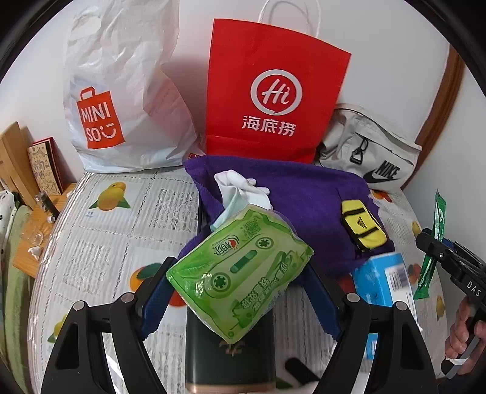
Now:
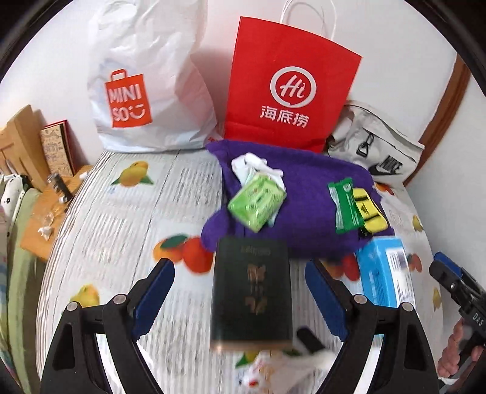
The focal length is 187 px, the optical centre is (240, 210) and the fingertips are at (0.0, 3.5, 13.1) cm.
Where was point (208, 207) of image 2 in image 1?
[186, 231]
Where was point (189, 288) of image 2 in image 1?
[167, 321]
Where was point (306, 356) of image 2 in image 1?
[297, 388]
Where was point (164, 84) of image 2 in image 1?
[132, 99]
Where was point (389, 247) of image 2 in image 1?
[389, 266]
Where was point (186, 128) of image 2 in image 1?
[161, 146]
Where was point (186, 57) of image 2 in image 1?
[154, 68]
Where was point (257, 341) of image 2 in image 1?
[233, 385]
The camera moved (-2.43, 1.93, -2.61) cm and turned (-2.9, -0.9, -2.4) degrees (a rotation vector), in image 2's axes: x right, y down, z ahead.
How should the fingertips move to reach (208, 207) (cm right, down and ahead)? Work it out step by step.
Match in image 1: (186, 231)
Lens distortion: too large to triangulate
Estimated depth ~ 28.6 cm
Right of the camera = (x - centre x) * depth / focal length = (208 - 240) * 28.6 / 187 = -4.9 cm
Down from the camera = (y - centre y) * depth / focal length = (207 - 210) * 28.6 / 187 = -0.5 cm
From the fingertips = (right, down, depth) - fingertips = (-4.9, -0.5, 28.6) - (0.0, 3.5, 13.1) = (-4.9, -4.0, 15.5) cm
Between the fingers? no
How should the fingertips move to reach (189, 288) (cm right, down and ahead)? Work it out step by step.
Match in image 1: (167, 321)
Lens distortion: too large to triangulate
Estimated depth ~ 21.2 cm
Right of the camera ~ -6.2 cm
Down from the camera ~ 9.7 cm
From the fingertips = (right, down, depth) - fingertips = (-6.2, 9.7, 21.2) - (0.0, 3.5, 13.1) = (-6.2, 6.2, 8.1) cm
Between the fingers? no
